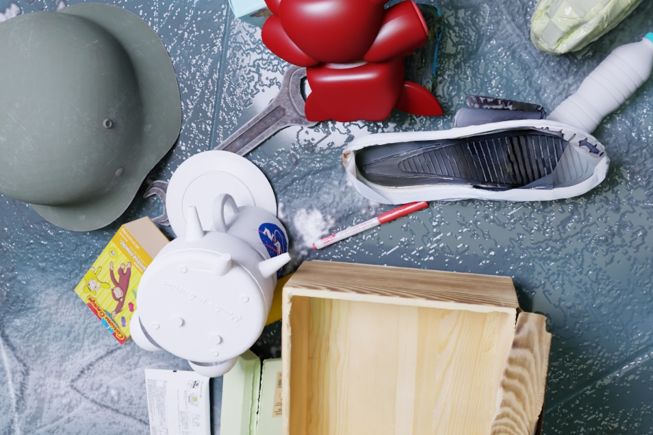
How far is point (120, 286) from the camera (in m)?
0.722
